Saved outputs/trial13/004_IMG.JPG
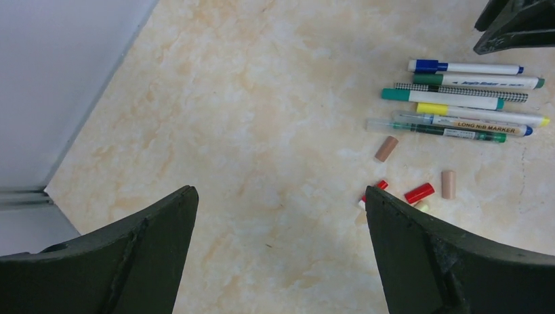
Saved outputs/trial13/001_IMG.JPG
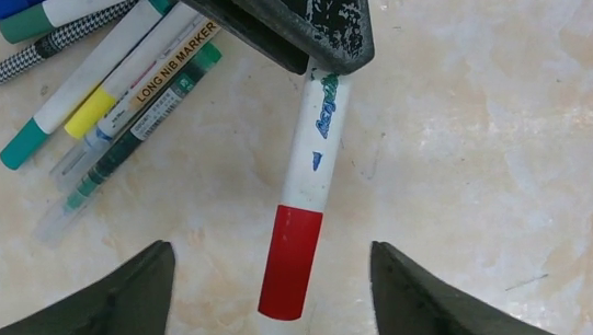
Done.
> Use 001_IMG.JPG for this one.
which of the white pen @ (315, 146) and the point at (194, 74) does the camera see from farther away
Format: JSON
{"estimate": "point at (194, 74)"}
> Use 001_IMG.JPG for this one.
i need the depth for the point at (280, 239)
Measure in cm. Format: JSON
{"estimate_cm": 12.5}
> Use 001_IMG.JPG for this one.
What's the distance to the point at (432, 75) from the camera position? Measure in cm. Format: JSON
{"estimate_cm": 22.2}
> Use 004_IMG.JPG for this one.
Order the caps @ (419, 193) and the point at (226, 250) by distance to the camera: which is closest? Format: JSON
{"estimate": "caps @ (419, 193)"}
